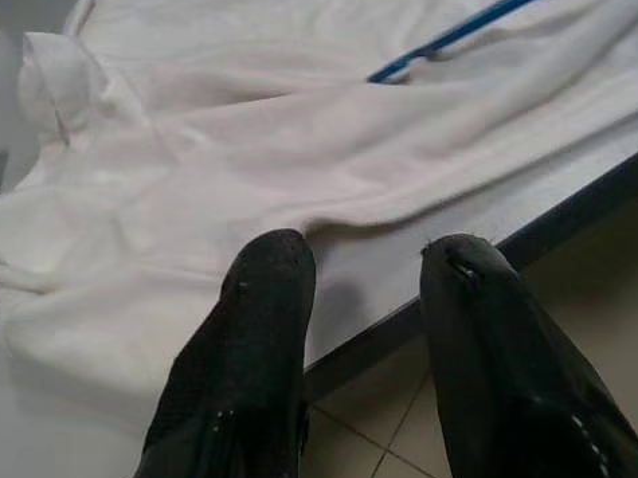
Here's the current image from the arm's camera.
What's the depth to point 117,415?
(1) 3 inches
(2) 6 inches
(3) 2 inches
2
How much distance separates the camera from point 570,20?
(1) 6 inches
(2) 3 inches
1
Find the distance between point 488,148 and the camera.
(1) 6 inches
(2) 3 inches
1
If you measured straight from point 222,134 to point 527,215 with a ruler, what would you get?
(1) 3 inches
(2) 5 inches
2
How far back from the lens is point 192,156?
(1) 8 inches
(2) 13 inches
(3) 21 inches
1
